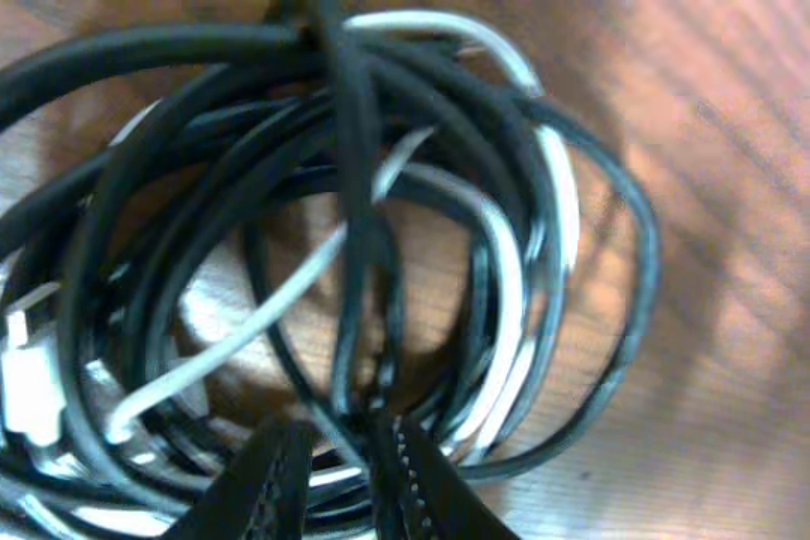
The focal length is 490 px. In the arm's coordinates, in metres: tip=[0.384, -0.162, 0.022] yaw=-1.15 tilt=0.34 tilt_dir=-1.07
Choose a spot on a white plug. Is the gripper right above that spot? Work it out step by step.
White plug: pixel (29, 374)
Going straight down, the gripper lands at: (301, 365)
Gap right in the picture ≈ -0.053 m
Gap up in the picture ≈ 0.017 m
Picture right, in the arm's axes = (cos(yaw), sin(yaw)) = (cos(-1.15), sin(-1.15)) = (0.408, -0.913)
Picture up, in the arm's axes = (-sin(yaw), cos(yaw)) = (0.913, 0.408)
Move = gap right × picture right + gap up × picture up = -0.053 × (0.408, -0.913) + 0.017 × (0.913, 0.408) = (-0.006, 0.055) m
New position = tip + move = (0.384, -0.162) + (-0.006, 0.055) = (0.378, -0.107) m
Distance to move = √((-0.006)² + 0.055²) = 0.055 m
Lined up (within 0.02 m)? 0.055 ≥ 0.02, so no
